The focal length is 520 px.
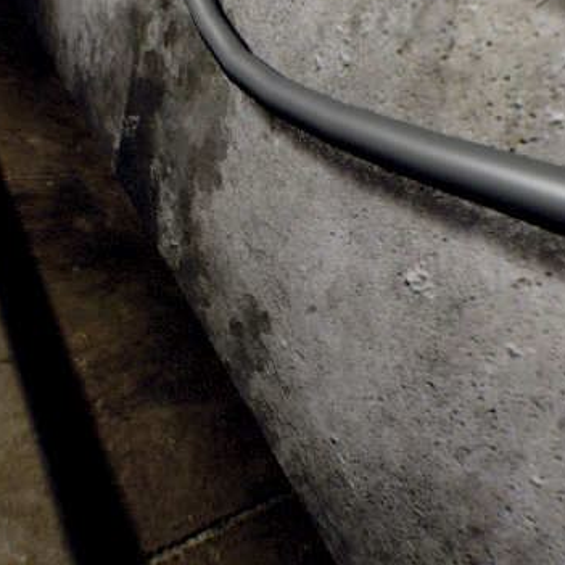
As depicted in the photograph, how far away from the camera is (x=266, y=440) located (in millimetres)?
1318

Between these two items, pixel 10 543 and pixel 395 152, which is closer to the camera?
pixel 395 152

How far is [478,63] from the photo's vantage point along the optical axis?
70 centimetres

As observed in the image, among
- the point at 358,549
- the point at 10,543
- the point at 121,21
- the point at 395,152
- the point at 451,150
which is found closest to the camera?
the point at 451,150

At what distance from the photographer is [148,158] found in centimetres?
159

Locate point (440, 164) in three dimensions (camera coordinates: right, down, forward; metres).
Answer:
(0.19, -0.15, 0.65)

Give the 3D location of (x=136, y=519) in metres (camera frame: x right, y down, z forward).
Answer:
(-0.31, 0.49, 1.07)

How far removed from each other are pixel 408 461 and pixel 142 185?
118 cm

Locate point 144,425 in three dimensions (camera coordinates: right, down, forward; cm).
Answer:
(-33, 34, 122)

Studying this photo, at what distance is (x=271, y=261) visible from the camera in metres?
1.16

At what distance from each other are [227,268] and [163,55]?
25.0 inches

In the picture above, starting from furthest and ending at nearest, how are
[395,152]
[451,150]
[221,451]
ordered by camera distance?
1. [221,451]
2. [395,152]
3. [451,150]

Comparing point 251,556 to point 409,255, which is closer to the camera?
point 409,255

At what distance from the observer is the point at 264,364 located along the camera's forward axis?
1262 mm

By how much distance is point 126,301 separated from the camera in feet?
4.77

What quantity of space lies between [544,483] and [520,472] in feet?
0.11

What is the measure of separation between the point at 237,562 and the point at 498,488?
57 centimetres

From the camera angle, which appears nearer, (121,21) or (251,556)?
(251,556)

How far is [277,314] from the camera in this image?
118cm

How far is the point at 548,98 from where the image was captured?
65 cm

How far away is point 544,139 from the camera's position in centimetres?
66

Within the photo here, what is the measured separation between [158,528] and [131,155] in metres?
1.15

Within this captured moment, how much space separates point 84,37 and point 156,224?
2.80ft
